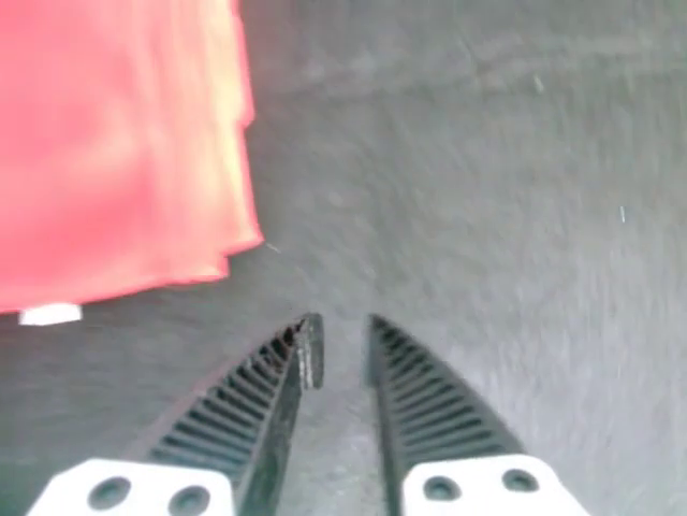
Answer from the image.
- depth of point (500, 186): 20 centimeters
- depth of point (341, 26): 19 centimeters
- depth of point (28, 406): 19 centimeters
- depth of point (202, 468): 8 centimeters
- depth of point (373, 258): 20 centimeters
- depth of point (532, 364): 21 centimeters
